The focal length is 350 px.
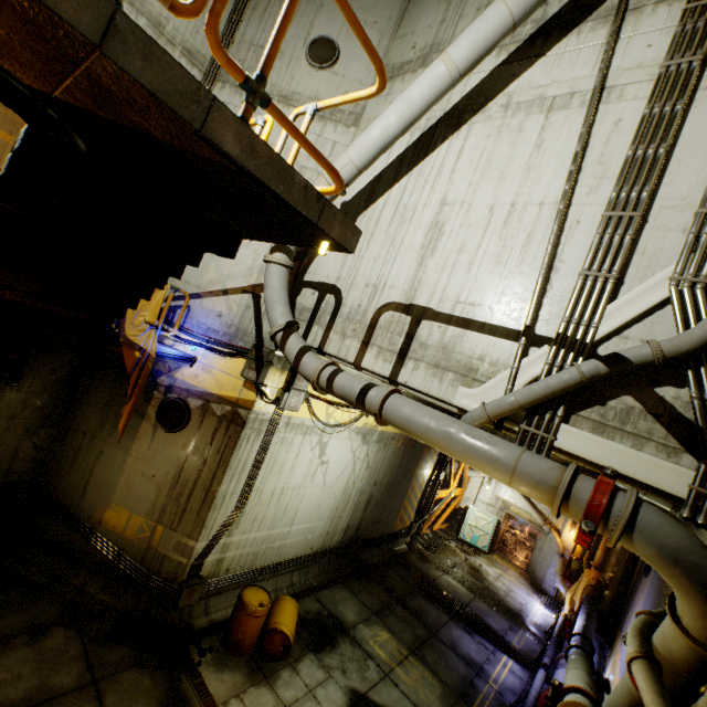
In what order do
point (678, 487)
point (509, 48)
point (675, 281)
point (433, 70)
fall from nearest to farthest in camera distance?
point (678, 487), point (675, 281), point (433, 70), point (509, 48)

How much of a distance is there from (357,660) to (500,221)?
1112 centimetres

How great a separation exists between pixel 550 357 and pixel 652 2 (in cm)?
547

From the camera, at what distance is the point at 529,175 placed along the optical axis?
557 centimetres

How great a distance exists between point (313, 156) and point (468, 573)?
19325mm

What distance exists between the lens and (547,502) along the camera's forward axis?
3924mm

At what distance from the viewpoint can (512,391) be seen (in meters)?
4.80

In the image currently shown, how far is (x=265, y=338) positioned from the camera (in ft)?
27.3

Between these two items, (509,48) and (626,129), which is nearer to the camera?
(626,129)

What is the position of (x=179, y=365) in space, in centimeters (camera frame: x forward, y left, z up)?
(841, 414, -28)

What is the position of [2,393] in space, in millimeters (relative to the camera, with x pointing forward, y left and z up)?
(7621, 7562, -869)

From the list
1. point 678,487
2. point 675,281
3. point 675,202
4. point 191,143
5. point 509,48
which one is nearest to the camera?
point 191,143

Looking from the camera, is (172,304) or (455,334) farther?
(172,304)

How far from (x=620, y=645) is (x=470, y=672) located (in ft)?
17.0

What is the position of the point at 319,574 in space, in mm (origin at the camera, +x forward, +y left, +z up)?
(12094, 1153, -7577)

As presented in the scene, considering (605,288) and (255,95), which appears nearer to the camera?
(255,95)

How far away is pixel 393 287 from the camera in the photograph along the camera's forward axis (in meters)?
6.58

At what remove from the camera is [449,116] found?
270 inches

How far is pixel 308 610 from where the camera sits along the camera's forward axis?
10422 mm

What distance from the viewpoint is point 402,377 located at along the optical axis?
599 centimetres

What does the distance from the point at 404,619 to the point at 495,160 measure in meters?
13.4

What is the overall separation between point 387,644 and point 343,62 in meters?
15.7

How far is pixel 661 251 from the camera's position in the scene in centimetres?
432
